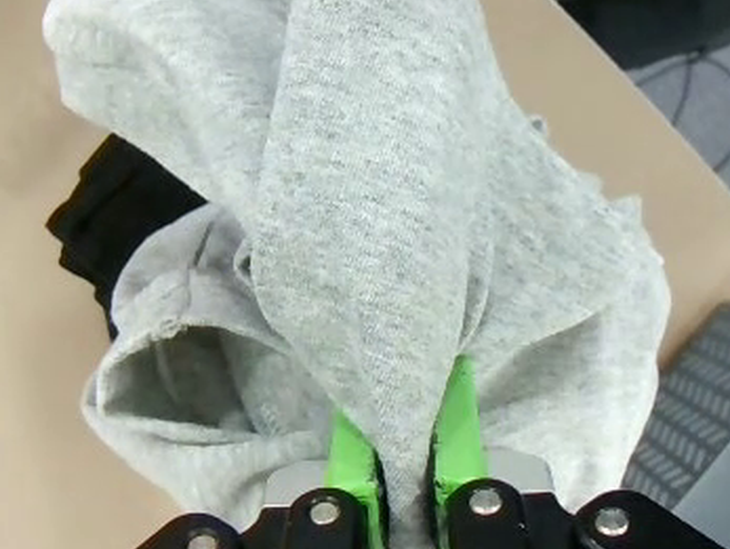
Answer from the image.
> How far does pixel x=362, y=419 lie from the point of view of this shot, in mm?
about 122 mm
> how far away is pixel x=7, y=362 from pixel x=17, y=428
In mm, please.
about 46 mm
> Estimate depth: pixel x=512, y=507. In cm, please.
about 10 cm
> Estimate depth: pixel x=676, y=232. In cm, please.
about 51 cm
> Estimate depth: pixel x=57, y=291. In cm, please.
about 47 cm
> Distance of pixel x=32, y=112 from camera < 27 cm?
no
